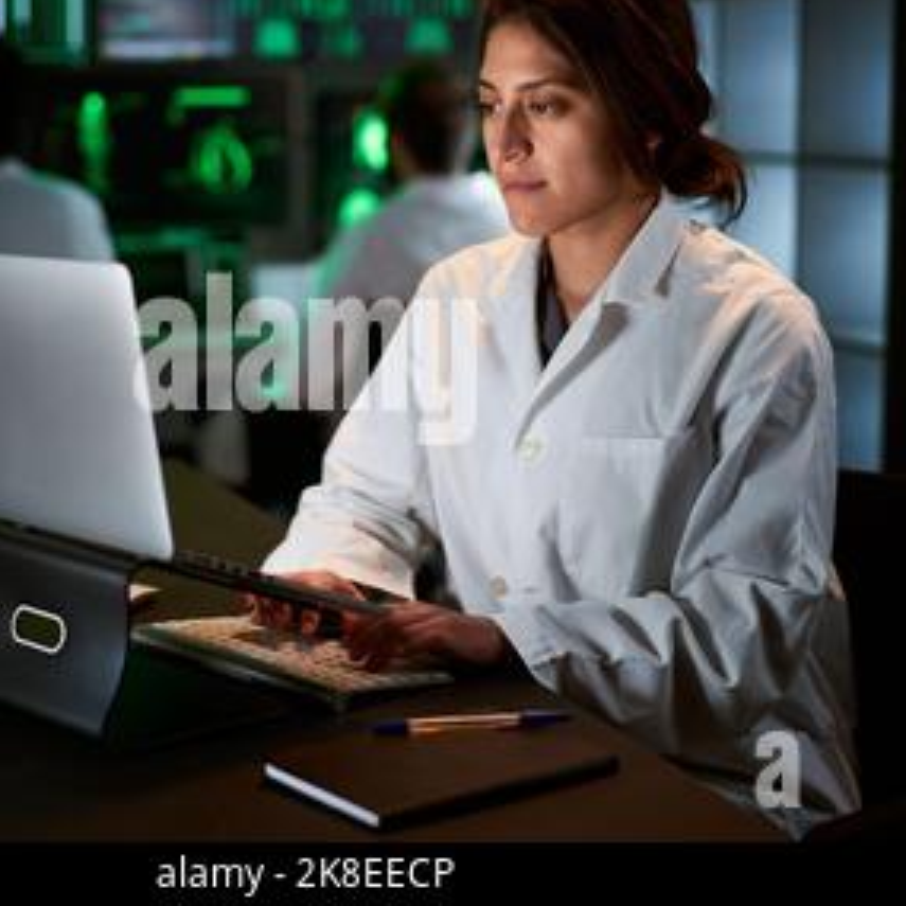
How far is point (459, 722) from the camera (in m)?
1.40
